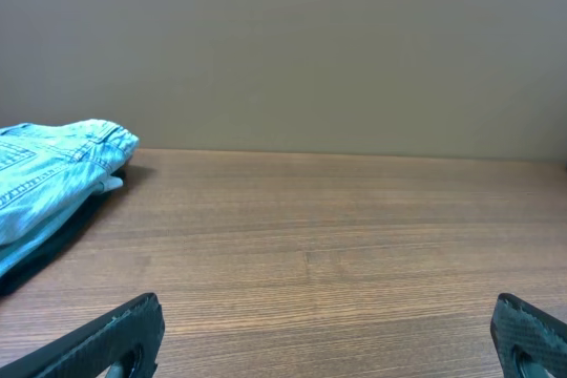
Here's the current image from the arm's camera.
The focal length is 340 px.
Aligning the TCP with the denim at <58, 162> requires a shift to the left.
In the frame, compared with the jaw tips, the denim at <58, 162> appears higher.
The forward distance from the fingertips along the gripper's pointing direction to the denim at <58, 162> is 28.6 cm.
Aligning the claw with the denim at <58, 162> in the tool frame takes 30.9 cm to the left and 6.8 cm down.
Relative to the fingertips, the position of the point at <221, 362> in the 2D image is lower.
